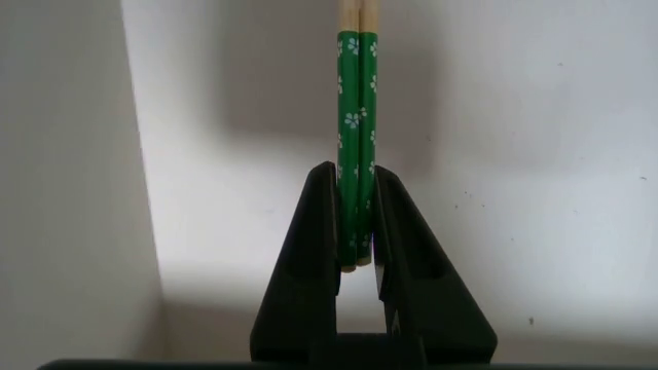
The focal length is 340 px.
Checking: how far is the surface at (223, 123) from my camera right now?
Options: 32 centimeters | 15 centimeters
15 centimeters
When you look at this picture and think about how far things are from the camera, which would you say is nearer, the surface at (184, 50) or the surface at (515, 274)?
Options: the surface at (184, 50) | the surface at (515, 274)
the surface at (184, 50)
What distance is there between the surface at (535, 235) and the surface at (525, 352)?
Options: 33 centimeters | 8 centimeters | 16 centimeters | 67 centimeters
8 centimeters
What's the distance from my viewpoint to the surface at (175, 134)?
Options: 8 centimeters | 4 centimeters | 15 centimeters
15 centimeters
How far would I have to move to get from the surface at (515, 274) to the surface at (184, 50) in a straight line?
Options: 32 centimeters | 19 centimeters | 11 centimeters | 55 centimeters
19 centimeters
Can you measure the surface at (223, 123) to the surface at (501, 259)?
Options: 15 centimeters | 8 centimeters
15 centimeters
